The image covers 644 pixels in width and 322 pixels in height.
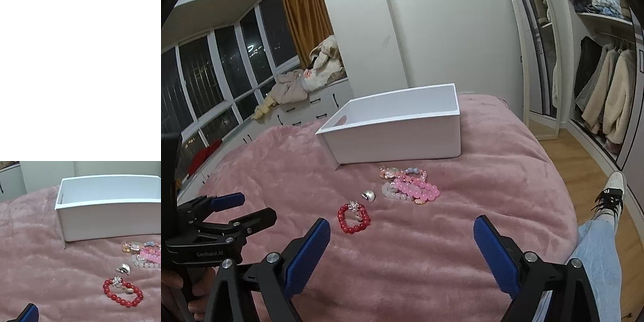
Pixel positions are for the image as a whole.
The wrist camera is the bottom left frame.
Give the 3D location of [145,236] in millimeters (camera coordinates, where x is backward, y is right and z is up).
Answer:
(-345, 155, 13)

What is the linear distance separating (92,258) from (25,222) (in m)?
0.252

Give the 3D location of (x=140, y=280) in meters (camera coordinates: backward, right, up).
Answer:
(-0.263, 0.109, -0.071)

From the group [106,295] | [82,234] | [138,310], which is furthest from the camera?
[82,234]

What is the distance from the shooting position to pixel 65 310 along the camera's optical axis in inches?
9.41

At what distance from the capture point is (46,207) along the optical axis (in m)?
0.500

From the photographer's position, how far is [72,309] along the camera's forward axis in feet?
0.781

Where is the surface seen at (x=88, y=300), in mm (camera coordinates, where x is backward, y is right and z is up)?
(-249, 12, -98)

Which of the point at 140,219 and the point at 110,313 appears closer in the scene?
the point at 110,313

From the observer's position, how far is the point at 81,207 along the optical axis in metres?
0.295

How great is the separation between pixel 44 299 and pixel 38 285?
3.5 centimetres

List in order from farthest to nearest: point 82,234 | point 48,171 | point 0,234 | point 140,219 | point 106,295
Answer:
point 48,171 → point 0,234 → point 82,234 → point 140,219 → point 106,295

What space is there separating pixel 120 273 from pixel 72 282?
0.094 meters

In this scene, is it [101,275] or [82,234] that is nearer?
[101,275]

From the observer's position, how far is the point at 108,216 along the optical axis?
0.313m

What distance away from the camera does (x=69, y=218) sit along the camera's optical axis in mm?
315

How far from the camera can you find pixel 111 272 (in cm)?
28.7

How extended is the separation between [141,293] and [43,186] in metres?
1.089

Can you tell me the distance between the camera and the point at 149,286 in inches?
9.83

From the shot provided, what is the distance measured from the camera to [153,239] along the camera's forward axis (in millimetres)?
336

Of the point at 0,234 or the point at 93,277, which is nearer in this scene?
the point at 93,277

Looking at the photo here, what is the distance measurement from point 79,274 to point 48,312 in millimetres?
94

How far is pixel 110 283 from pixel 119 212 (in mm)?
141
